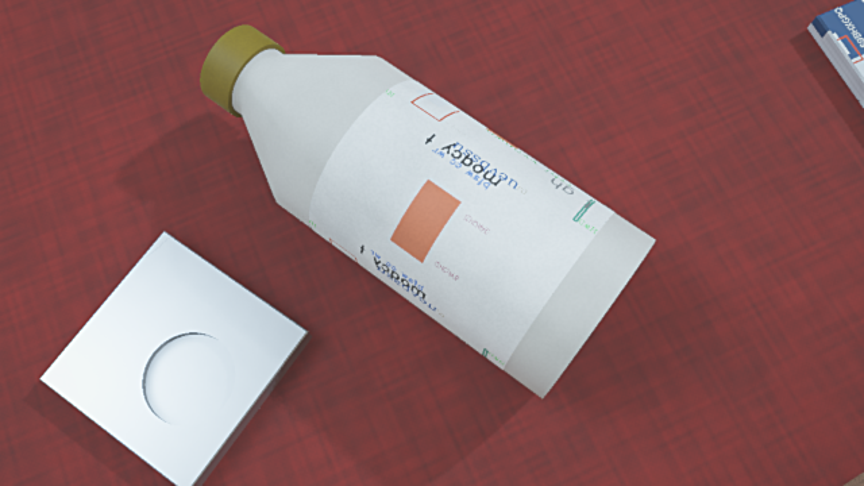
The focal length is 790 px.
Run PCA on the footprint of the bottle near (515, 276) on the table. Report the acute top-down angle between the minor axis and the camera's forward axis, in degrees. 37
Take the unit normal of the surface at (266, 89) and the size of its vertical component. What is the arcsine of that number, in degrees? 55
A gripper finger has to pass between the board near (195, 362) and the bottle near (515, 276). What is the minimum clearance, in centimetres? 3.0
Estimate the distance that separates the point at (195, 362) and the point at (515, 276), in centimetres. 12.0
